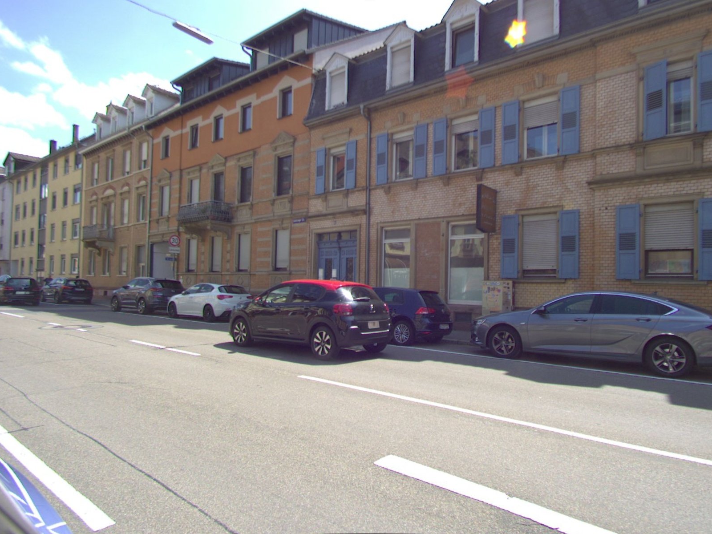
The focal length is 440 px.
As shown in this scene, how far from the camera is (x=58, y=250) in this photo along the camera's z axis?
3908 centimetres

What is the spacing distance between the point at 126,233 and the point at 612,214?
2923 centimetres

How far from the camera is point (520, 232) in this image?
41.9 ft

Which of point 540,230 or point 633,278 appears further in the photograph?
point 540,230

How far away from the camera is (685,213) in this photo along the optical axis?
10.2m

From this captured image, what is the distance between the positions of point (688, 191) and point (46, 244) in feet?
156

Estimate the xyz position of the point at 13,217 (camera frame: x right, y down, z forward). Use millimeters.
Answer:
(-36637, -5193, 48966)

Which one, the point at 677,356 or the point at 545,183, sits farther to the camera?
the point at 545,183

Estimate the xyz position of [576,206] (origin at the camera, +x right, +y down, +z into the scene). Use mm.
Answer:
(5950, -1594, 11772)

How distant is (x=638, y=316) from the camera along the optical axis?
7.58 metres

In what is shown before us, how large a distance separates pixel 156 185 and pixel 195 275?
23.1ft

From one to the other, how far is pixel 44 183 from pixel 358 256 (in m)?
40.1

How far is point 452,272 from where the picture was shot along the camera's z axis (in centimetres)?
1437

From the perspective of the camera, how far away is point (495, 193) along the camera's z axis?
13219 mm

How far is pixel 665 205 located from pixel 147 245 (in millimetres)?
26758

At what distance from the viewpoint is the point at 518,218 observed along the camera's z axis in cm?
1277

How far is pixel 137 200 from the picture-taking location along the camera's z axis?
29.2m

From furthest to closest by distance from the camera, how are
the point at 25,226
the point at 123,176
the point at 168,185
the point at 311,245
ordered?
the point at 25,226 → the point at 123,176 → the point at 168,185 → the point at 311,245

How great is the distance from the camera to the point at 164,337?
1111cm

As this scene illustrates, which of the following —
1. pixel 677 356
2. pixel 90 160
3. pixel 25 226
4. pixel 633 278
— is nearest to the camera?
pixel 677 356

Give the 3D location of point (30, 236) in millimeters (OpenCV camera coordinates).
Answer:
(-31898, -2936, 44842)

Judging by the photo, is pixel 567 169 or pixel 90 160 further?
pixel 90 160

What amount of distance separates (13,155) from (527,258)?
194 feet
